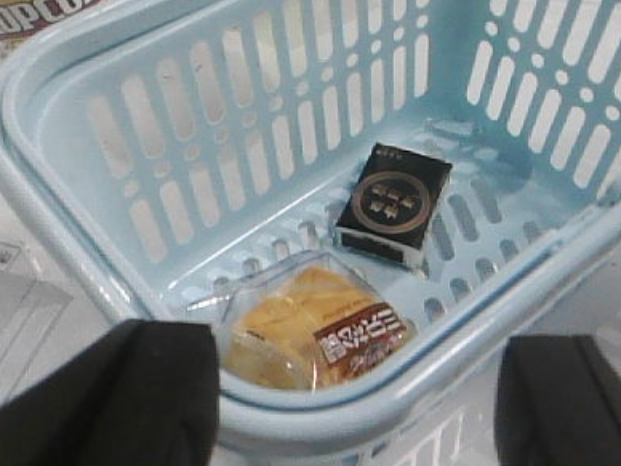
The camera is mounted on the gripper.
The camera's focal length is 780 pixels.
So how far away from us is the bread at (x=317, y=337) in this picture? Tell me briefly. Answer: The camera is separated from the bread at (x=317, y=337) by 0.377 m.
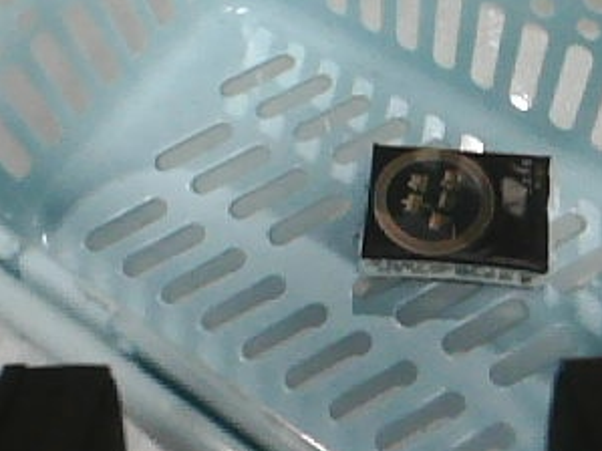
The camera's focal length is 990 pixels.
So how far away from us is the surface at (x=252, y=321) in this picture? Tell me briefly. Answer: The camera is separated from the surface at (x=252, y=321) by 0.412 m.
